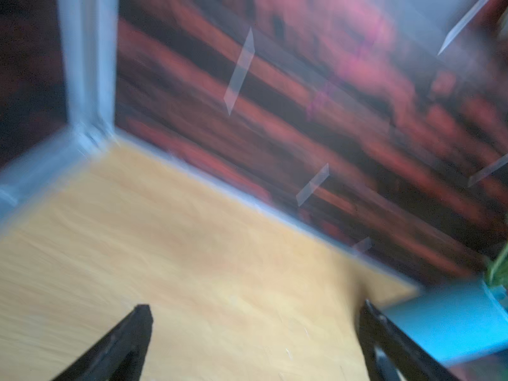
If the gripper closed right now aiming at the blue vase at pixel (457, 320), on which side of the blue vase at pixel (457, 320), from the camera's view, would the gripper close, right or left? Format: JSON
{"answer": "left"}

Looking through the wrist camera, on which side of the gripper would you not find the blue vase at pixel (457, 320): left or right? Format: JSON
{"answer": "left"}

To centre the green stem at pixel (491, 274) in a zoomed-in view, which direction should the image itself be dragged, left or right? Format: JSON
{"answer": "left"}

